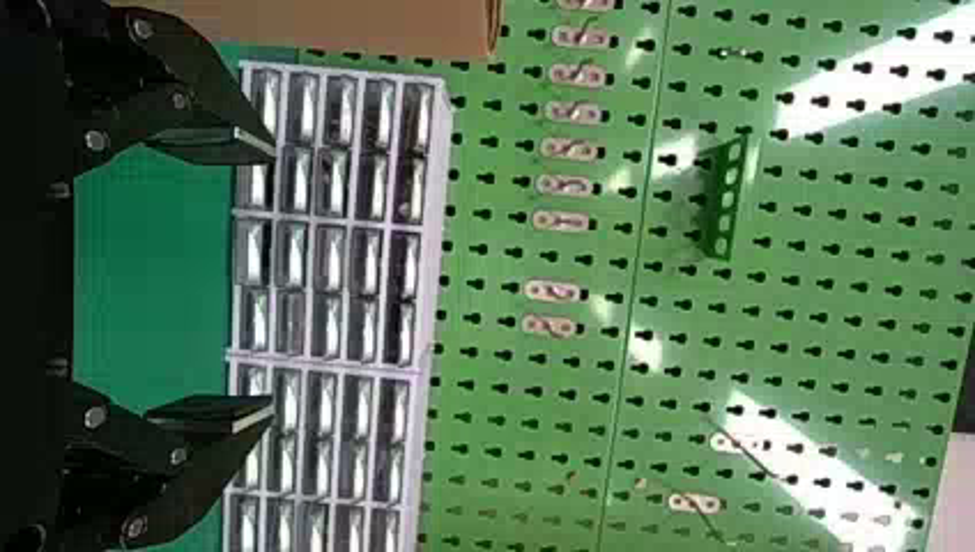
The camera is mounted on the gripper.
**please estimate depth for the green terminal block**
72.8 cm

